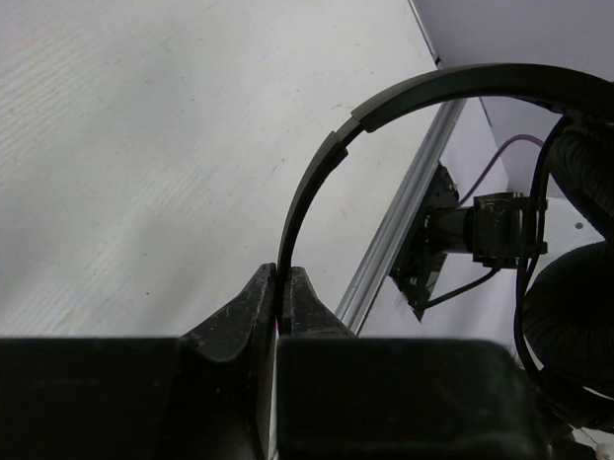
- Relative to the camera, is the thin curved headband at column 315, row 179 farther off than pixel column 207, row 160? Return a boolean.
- false
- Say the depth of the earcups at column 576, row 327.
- Approximately 15.4 centimeters.
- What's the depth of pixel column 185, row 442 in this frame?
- 4.3 centimeters from the camera.
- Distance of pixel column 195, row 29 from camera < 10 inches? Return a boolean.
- false
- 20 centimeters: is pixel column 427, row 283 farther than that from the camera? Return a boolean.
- true
